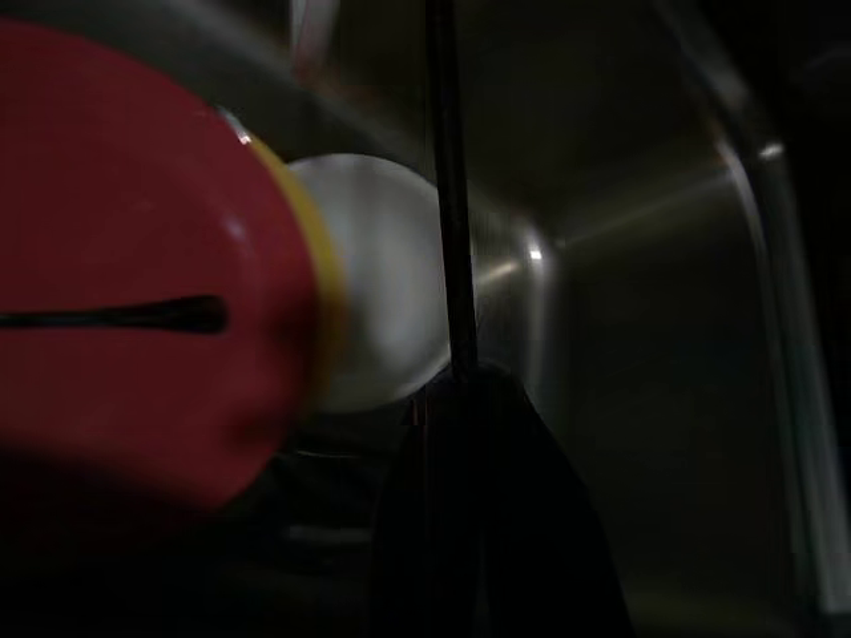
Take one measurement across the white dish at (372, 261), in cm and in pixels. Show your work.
Physical size ≈ 16.8 cm
Opposite edges: (360, 155), (390, 402)
Size in pixels = √((390 - 360)² + (402 - 155)²) = 249 px
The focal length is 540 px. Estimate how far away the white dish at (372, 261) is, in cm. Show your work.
Distance from the camera = focal length × physical size / size in pixels = 540 × 16.8 / 249 = 36.4 cm
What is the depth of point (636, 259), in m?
0.41
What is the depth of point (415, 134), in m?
0.38
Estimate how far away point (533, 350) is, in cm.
45.8
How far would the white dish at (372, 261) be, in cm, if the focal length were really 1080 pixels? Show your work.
Distance from the camera = focal length × physical size / size in pixels = 1080 × 16.8 / 249 = 72.9 cm
